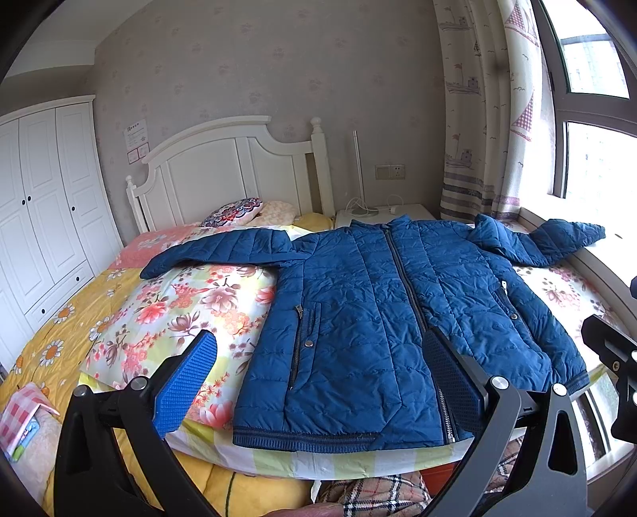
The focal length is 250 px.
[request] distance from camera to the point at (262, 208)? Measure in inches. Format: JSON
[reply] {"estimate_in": 50.7}
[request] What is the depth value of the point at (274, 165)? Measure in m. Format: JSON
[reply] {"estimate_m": 1.306}
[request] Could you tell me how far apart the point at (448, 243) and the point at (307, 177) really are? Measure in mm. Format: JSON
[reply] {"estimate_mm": 963}
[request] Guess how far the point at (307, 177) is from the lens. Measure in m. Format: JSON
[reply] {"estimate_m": 1.323}
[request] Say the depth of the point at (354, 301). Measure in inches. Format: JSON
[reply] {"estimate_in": 16.3}
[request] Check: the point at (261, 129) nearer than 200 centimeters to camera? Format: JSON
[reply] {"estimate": true}
